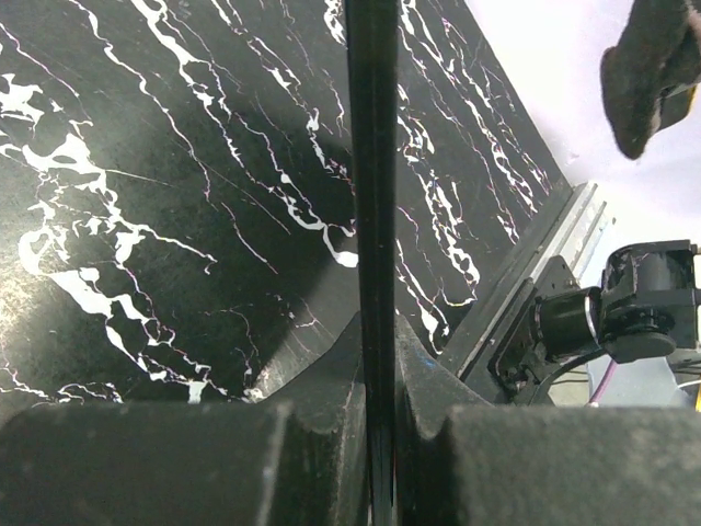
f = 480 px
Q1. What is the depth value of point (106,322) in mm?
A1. 236 mm.

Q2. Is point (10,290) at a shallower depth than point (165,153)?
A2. Yes.

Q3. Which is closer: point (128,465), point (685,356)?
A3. Point (128,465).

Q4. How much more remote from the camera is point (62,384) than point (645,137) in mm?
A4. 65 mm.

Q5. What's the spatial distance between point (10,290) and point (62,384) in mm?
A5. 47 mm.

